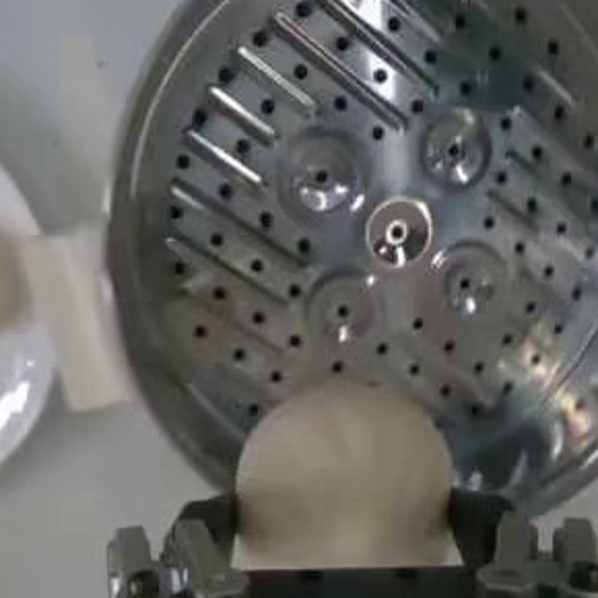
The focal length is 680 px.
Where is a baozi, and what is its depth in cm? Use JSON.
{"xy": [343, 473], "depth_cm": 22.2}
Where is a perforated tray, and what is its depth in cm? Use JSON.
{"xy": [417, 219], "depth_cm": 36.6}
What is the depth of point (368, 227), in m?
0.36
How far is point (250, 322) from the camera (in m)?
0.37
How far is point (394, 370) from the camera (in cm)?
39.0
